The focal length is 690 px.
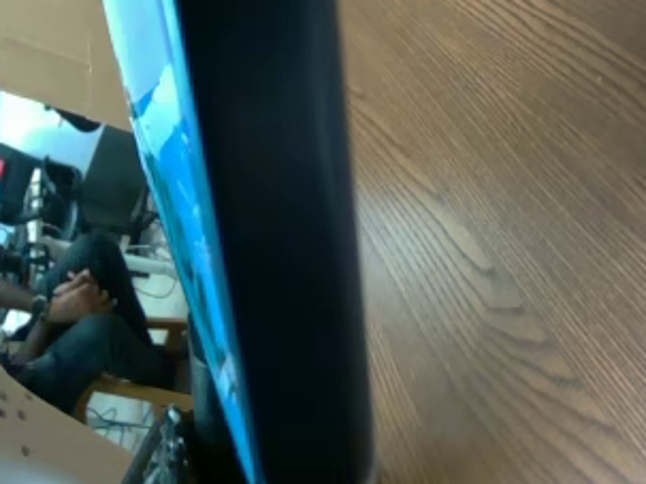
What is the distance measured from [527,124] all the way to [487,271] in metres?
0.106

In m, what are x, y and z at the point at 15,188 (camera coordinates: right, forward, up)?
(-1.403, 3.010, 0.240)

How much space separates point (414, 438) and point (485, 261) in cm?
13.9

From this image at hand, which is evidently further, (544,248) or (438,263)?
(438,263)

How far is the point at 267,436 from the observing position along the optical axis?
6.3cm

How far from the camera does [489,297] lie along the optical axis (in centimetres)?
49.3

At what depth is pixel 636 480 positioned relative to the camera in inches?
15.01

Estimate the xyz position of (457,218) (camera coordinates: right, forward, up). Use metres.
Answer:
(0.099, 0.538, 0.019)

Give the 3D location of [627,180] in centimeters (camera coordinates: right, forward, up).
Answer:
(17.4, 42.1, 3.7)

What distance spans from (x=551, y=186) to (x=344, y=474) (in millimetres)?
431

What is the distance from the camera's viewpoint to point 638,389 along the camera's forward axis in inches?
15.36

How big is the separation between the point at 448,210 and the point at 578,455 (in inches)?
8.05

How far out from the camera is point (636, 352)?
15.55 inches

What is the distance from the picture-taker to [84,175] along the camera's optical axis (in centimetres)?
338.7

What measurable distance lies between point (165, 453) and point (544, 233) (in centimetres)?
42.0

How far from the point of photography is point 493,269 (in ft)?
1.630

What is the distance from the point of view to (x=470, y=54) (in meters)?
0.568

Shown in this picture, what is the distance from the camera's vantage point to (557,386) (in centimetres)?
43.2

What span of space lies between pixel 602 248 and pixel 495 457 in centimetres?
14.6
